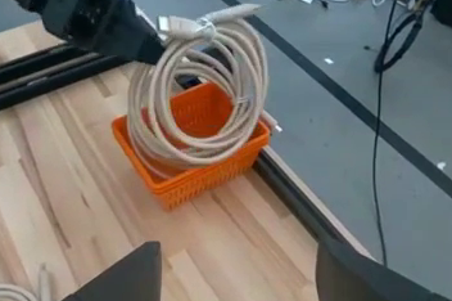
how far is the basket seen at column 207, row 179 off the gripper centerline, left or right? -> Left 0.8 cm.
Still short of the basket seen at column 207, row 179 after the jaws advance 17 cm straight ahead? -> Yes.
